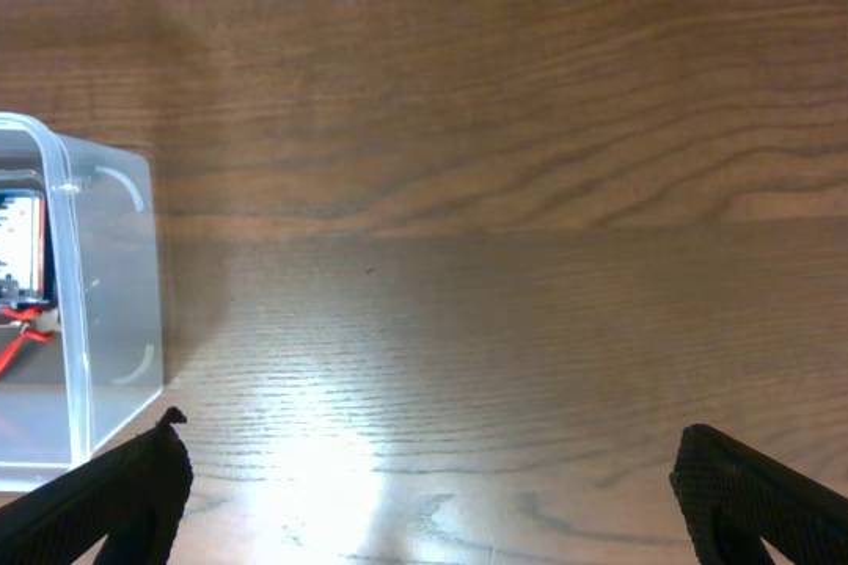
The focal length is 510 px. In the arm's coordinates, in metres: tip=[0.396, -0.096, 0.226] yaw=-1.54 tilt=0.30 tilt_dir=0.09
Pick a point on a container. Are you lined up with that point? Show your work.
Container: pixel (18, 430)
Going straight down, the gripper lands at: (436, 288)
Offset right in the picture ≈ -0.293 m
Offset up in the picture ≈ -0.106 m
Picture right, in the arm's axes = (cos(yaw), sin(yaw)) = (cos(-1.54), sin(-1.54)) = (0.031, -1.000)
Picture up, in the arm's axes = (-sin(yaw), cos(yaw)) = (1.000, 0.031)
Move = offset right × picture right + offset up × picture up = -0.293 × (0.031, -1.000) + (-0.106) × (1.000, 0.031) = (-0.115, 0.290) m
Goal = tip + move = (0.396, -0.096) + (-0.115, 0.290) = (0.281, 0.194) m
Length of the move = √((-0.115)² + 0.290²) = 0.312 m
Lined up (within 0.02 m)? 0.312 ≥ 0.02, so no
